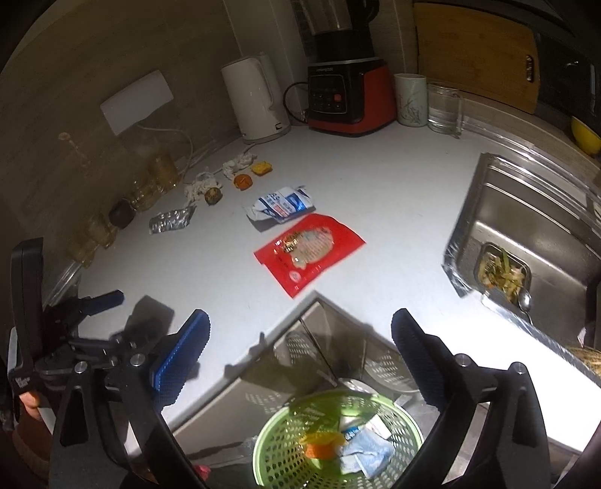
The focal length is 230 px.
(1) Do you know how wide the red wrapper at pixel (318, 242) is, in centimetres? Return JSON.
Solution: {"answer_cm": 11.4}
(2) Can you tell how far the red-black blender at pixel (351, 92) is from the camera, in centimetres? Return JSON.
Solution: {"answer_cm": 42.2}
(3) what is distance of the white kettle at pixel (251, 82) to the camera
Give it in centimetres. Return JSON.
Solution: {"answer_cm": 46.8}
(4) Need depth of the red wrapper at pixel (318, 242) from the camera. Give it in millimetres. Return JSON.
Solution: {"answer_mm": 298}
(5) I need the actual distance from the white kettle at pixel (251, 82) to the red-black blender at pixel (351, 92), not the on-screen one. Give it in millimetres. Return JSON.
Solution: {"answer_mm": 253}
